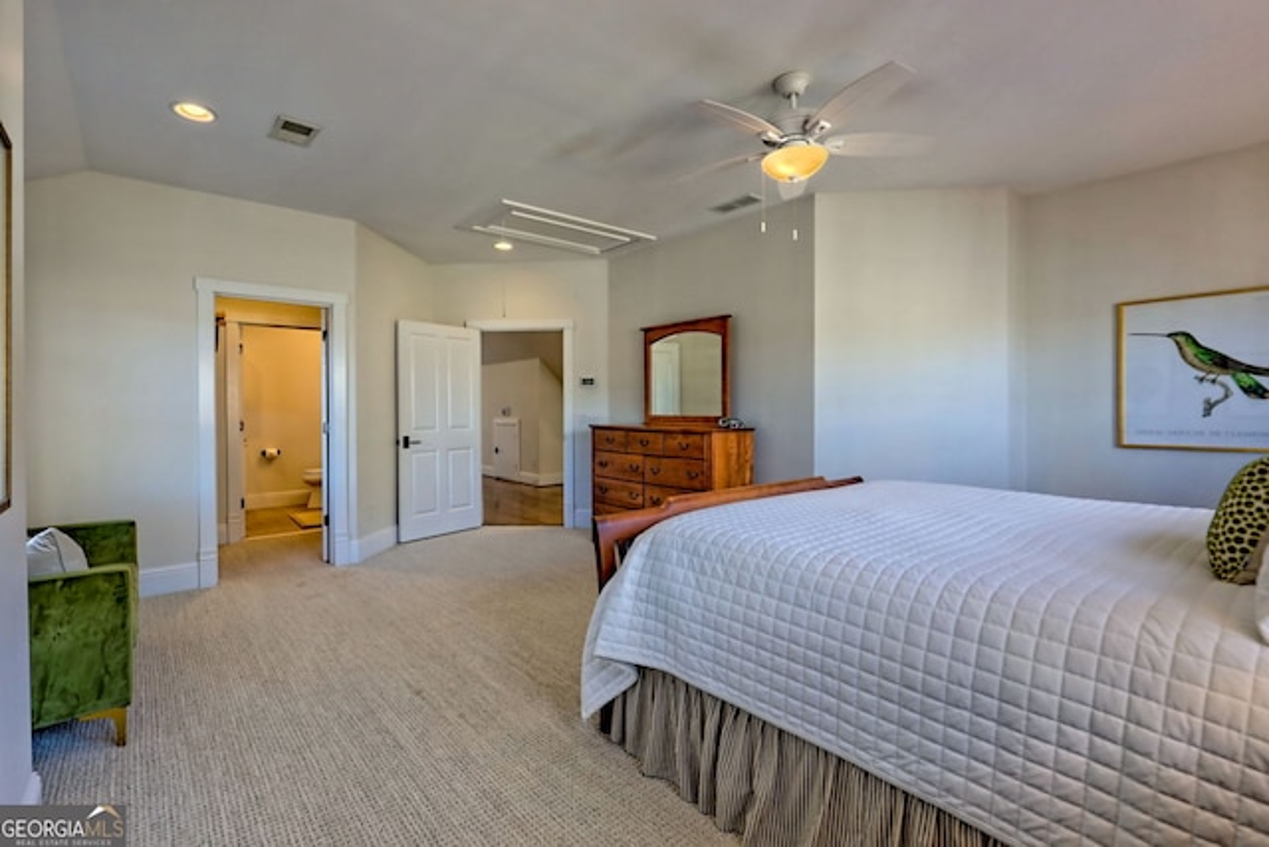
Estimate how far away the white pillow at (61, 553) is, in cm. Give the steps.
Opposite edges: (26, 557), (87, 557)
Real size ≈ 22.4 cm
Size in the image = 87 - 26 = 61 px
Focal length ≈ 580 px
Distance = focal length * real size / size in the image = 580 * 22.4 / 61 = 213.0 cm
